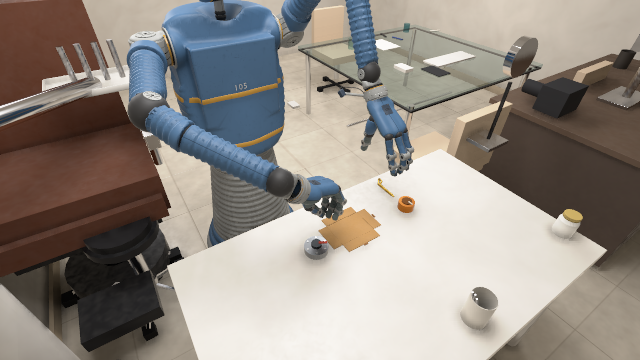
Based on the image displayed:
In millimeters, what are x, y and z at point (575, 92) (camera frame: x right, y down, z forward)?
(1502, -514, 1926)

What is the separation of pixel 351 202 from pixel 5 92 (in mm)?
1660

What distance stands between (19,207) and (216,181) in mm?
784

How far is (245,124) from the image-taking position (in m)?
1.459

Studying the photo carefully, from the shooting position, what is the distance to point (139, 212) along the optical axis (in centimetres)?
151.4

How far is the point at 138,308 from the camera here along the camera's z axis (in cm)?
151.1

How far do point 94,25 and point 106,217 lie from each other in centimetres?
332.9

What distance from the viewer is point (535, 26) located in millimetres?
3512

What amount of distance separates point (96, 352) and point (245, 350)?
1.221m

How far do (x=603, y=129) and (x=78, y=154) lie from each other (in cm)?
288.2

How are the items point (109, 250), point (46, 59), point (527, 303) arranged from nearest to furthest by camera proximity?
point (527, 303), point (109, 250), point (46, 59)

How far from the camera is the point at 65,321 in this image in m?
1.767

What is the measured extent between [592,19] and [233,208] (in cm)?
371.8

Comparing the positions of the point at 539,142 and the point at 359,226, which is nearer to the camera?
the point at 359,226

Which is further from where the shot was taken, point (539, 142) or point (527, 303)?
point (539, 142)

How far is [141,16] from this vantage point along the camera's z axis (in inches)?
151.97

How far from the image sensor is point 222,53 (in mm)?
1263

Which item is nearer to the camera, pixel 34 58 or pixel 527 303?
pixel 527 303

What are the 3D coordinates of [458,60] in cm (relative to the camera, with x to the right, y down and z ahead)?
(121.8, -105.1, 288.1)

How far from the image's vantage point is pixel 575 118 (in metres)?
2.021

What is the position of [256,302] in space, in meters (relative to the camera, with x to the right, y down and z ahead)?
(-0.202, 0.390, 1.042)

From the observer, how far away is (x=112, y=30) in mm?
3782

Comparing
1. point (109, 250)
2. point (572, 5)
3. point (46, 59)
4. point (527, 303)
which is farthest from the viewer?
point (572, 5)
